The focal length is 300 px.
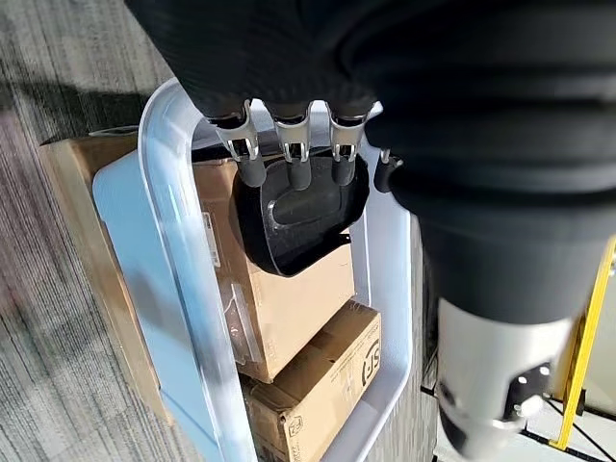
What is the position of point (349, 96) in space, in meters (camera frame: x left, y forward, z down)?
(-0.010, 0.087, -0.044)

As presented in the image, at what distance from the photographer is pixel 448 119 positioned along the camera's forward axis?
5.2 cm

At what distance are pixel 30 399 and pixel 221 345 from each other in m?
0.501

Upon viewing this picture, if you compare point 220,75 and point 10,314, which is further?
point 10,314

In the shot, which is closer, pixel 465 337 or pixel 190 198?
pixel 465 337

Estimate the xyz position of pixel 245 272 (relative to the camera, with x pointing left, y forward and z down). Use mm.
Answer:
(74, 316, 24)

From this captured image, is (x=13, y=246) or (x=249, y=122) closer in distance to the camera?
(x=249, y=122)

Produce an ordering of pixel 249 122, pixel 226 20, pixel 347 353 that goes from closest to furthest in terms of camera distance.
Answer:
1. pixel 226 20
2. pixel 249 122
3. pixel 347 353

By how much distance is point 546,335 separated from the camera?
0.207ft

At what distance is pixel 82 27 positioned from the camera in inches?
17.73

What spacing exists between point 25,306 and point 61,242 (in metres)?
0.107

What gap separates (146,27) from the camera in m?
0.070

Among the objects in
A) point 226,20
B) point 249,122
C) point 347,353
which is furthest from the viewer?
point 347,353

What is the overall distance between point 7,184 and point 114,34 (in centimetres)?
28.3

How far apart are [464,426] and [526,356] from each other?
0.030 metres

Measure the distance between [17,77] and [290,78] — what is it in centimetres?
56.2

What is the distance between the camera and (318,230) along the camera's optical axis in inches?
14.73

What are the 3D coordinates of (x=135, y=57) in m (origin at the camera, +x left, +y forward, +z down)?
(0.303, 0.504, -0.323)

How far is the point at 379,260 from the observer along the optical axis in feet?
1.463

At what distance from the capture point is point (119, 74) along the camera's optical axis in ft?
1.621

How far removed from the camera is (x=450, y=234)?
2.39 inches

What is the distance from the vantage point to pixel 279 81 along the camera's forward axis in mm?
79

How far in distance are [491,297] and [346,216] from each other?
349mm
